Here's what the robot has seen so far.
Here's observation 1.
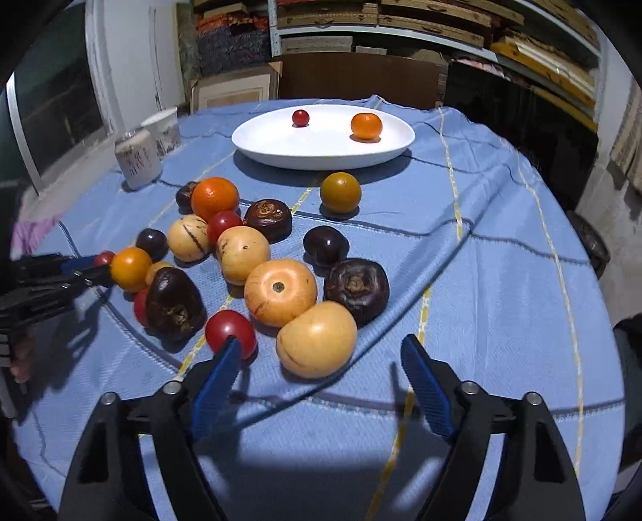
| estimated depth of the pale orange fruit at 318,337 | 0.110 metres |
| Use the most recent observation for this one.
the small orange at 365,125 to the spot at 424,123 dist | 0.177 metres |
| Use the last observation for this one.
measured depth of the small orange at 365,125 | 0.298 metres |
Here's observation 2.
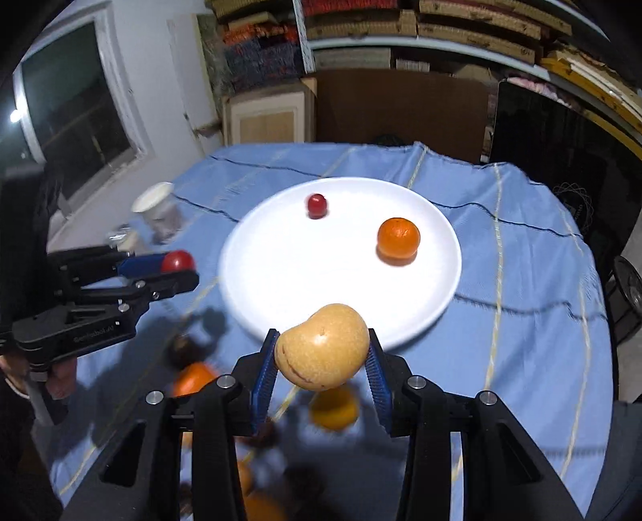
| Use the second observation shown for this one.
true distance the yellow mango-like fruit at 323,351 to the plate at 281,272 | 0.191 metres |
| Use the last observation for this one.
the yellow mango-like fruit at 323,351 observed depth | 0.092 metres |
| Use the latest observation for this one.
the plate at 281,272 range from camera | 0.275 metres |
